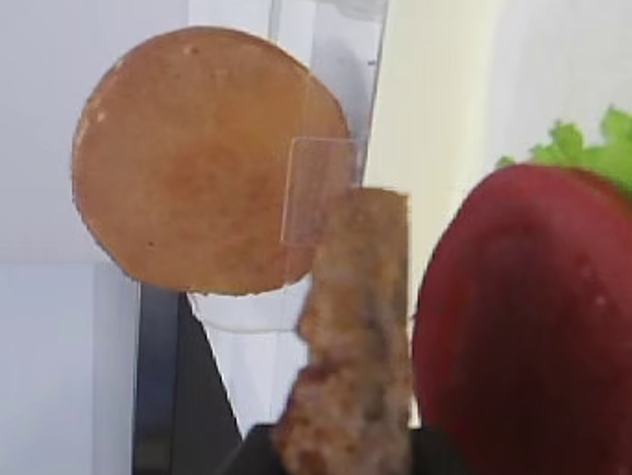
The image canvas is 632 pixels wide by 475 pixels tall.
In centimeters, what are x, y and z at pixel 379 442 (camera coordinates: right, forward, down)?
(0.7, 10.0, 2.3)

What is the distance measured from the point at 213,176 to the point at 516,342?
0.579 ft

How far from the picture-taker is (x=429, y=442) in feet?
0.358

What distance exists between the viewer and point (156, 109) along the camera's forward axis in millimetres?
305

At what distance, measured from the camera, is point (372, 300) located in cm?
11.3

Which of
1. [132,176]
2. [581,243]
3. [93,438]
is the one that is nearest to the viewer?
[581,243]

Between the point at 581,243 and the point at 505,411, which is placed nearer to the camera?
the point at 581,243

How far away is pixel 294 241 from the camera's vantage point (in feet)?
1.058

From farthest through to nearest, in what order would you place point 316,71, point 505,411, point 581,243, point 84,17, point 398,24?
1. point 84,17
2. point 316,71
3. point 398,24
4. point 505,411
5. point 581,243

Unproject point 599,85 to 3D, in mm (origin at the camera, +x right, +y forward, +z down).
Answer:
(58, 185, -31)

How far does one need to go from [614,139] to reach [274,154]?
7.22 inches

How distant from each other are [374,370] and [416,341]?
8.4 cm

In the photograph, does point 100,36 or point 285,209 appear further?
point 100,36

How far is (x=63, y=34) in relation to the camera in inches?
28.89

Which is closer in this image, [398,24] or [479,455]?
[479,455]

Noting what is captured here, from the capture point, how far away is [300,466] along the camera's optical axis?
0.101 meters

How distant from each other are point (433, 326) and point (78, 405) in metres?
1.243

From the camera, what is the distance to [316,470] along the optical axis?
0.099 m

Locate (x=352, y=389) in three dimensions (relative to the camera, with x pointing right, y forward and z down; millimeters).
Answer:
(4, 103, 17)

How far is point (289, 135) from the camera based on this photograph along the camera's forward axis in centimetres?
31.6

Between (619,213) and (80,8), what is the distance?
0.662 m

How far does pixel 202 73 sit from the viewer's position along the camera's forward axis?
1.001 feet

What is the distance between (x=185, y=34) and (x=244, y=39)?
0.064 ft
